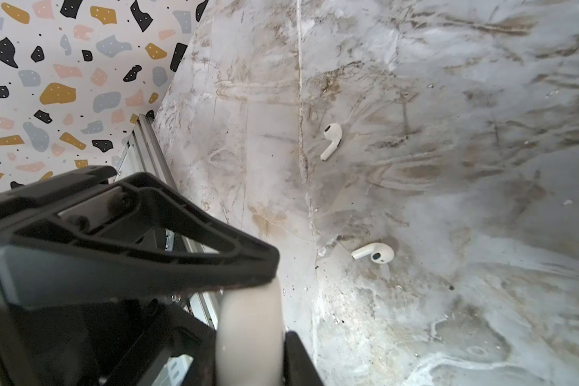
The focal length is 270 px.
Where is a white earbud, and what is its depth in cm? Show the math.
Pixel: (334, 128)
Opposite edges: (330, 155), (334, 123)
Apparent span = sqrt((334 - 330)^2 + (155 - 123)^2) = 32 px
Actual span ≈ 2.8 cm
Distance from the camera = focal length * actual span / apparent span = 270 * 2.8 / 32 = 23.6 cm
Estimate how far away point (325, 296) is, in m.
0.24
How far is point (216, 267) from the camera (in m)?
0.09
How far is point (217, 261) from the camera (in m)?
0.09
